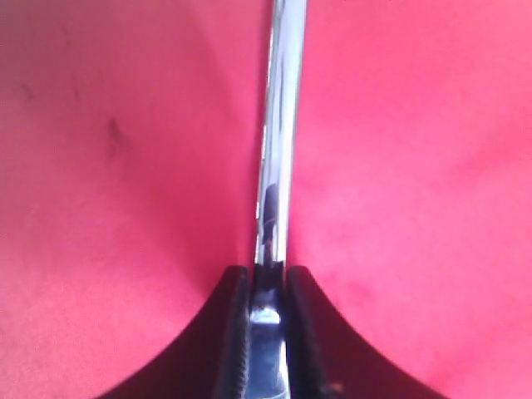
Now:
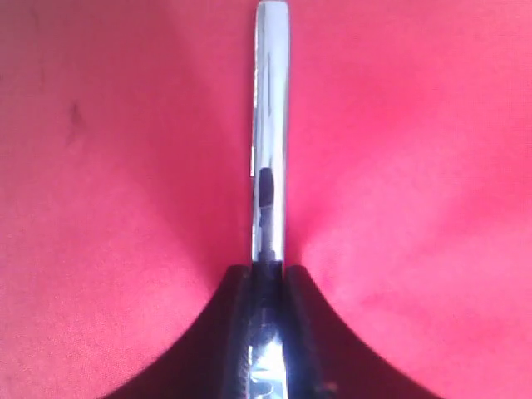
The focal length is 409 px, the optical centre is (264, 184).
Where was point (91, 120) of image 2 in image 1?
[130, 136]
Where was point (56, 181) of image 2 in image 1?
[96, 198]
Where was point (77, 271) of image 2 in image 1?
[121, 285]
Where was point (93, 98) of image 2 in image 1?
[131, 115]
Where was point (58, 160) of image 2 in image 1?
[98, 177]
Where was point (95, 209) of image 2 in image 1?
[136, 223]
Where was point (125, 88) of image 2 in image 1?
[162, 105]
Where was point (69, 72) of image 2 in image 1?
[106, 91]
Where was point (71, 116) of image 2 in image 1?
[110, 134]
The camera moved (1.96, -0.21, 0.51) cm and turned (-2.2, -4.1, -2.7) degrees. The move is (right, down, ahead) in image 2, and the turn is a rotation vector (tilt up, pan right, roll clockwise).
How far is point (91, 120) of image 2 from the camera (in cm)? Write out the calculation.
Match in image 1: (130, 136)
Lens distortion: small
With the camera's turn undone = (130, 136) rotated by (2.2, 4.1, 2.7) degrees = (164, 116)
Disparity in x = 164 - 91 = 73 px
Pixels from centre = 164 - 264 = -100 px
Depth = (focal length * move right - pixels from centre * move ahead) / disparity = (409 * 1.96 - (-100) * 0.51) / 73 = (801.64 - (-51)) / 73 = 852.64 / 73 = 11.7 cm
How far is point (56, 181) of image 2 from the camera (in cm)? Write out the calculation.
Match in image 1: (96, 198)
Lens distortion: small
With the camera's turn undone = (96, 198) rotated by (2.2, 4.1, 2.7) degrees = (129, 175)
Disparity in x = 129 - 56 = 73 px
Pixels from centre = 129 - 264 = -135 px
Depth = (focal length * move right - pixels from centre * move ahead) / disparity = (409 * 1.96 - (-135) * 0.51) / 73 = (801.64 - (-68.85)) / 73 = 870.49 / 73 = 11.9 cm
